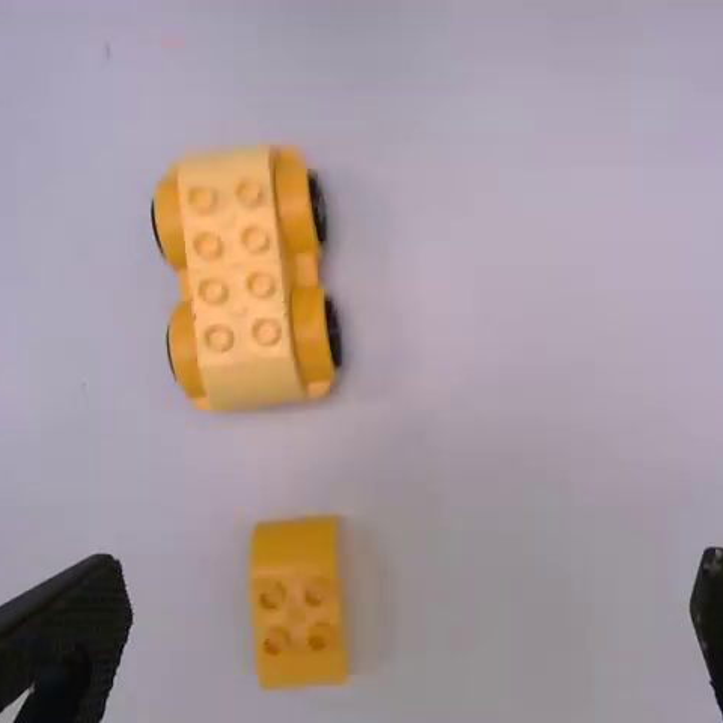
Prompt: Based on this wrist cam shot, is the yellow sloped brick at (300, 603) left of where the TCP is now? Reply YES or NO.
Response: YES

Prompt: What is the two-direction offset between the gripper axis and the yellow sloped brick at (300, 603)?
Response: 3.8 cm to the left, 9.3 cm down

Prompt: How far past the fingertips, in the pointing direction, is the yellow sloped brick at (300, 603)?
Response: 8.1 cm

